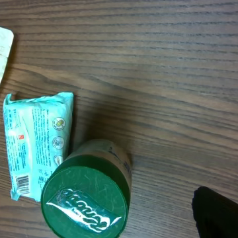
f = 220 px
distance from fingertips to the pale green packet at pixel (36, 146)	13.8 cm
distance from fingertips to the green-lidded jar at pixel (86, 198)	5.9 cm
